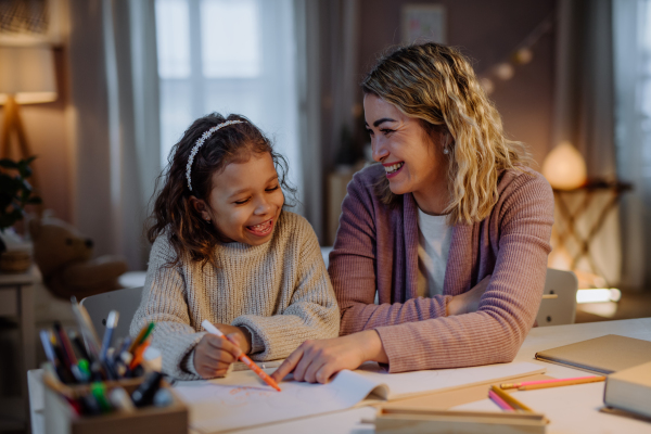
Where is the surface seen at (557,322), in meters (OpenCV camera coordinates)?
(0.57, 0.26, 1.51)

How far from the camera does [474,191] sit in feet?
4.22

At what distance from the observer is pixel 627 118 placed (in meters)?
4.11

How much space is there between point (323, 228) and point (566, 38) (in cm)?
225

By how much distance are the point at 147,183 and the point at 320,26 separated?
1.60 m

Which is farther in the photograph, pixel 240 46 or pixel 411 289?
pixel 240 46

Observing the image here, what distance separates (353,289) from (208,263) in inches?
12.9

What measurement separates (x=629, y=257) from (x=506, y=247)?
3363mm

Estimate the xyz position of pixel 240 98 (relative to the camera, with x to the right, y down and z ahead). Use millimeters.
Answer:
(-574, -801, 4113)

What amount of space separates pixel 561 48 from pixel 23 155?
3792 mm

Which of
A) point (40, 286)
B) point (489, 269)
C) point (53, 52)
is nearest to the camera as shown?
point (489, 269)

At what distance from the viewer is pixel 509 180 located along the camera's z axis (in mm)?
1326

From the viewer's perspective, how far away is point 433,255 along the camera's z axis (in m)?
1.42

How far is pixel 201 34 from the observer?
3.98 m

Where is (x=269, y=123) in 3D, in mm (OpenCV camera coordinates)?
(-377, -633, 4113)

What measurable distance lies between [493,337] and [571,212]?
11.3 feet

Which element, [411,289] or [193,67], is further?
[193,67]

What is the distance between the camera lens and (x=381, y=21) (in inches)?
174

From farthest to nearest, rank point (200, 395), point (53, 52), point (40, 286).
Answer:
point (53, 52)
point (40, 286)
point (200, 395)

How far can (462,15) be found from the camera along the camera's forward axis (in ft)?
14.8

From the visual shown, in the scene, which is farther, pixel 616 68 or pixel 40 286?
pixel 616 68

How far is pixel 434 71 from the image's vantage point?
1294 millimetres

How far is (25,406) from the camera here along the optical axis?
1996 mm
